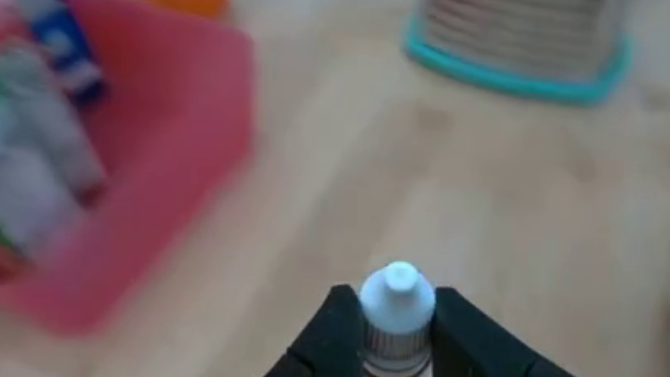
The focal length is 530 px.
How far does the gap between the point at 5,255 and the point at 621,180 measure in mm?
326

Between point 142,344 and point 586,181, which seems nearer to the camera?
point 142,344

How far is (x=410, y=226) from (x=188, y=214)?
125mm

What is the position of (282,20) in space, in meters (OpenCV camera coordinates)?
(-0.042, -0.134, 0.433)

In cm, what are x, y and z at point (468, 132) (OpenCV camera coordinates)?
(8.5, -3.5, 33.9)

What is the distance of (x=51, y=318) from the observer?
0.771 ft

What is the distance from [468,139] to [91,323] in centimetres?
23.8

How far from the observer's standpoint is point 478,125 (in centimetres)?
34.3

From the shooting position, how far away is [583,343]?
24.4 centimetres

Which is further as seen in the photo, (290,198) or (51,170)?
(290,198)

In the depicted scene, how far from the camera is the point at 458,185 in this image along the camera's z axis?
12.27 inches

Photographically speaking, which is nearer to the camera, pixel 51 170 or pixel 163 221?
pixel 51 170

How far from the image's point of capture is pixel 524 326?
9.89 inches

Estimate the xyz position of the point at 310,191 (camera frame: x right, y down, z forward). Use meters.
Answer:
(-0.014, 0.002, 0.314)

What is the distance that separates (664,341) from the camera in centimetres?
24.2

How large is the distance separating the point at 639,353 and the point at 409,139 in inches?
6.87

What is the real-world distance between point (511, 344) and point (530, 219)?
0.23 meters

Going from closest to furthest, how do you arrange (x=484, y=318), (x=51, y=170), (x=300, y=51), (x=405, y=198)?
1. (x=484, y=318)
2. (x=51, y=170)
3. (x=405, y=198)
4. (x=300, y=51)

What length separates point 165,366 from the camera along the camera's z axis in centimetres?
24.8

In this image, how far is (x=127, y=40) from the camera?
35.0 centimetres

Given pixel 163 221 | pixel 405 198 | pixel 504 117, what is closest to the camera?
pixel 163 221

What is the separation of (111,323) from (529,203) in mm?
232

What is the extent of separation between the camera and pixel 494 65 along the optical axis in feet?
1.18
